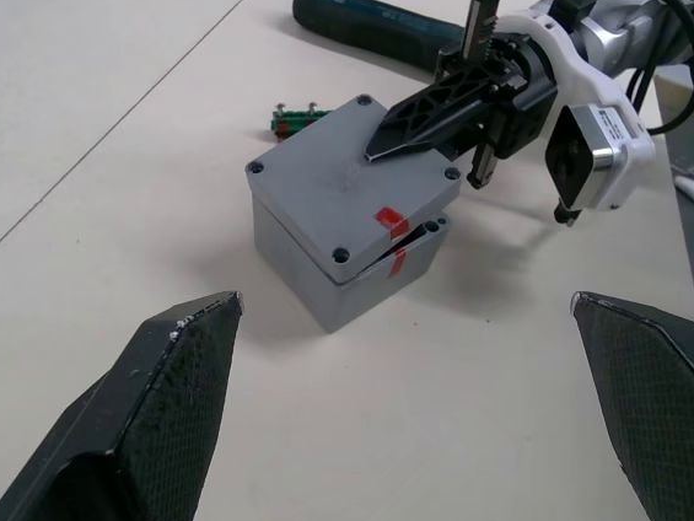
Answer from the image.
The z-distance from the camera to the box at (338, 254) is 20.9 centimeters.
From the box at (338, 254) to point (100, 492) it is 15.7 centimeters.
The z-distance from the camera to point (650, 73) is 29.3 centimeters.
